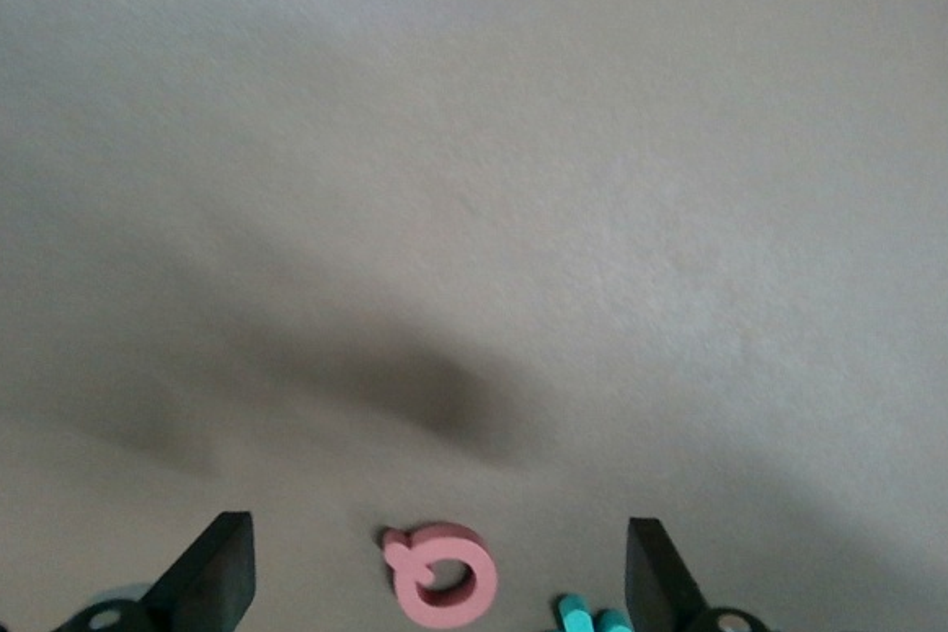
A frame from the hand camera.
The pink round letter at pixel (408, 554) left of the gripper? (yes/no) Yes
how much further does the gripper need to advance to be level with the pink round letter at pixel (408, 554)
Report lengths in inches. 1 in
